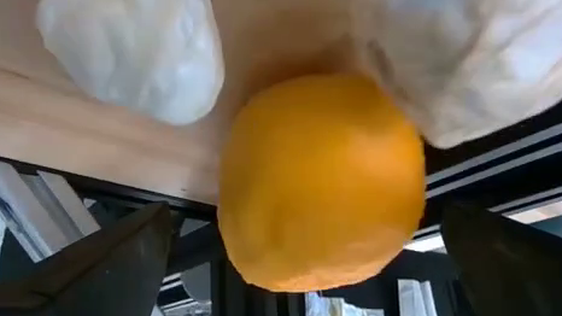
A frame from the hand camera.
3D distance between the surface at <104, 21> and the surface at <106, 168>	0.093 m
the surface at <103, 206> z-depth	0.161 m
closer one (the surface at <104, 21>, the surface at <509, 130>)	the surface at <104, 21>
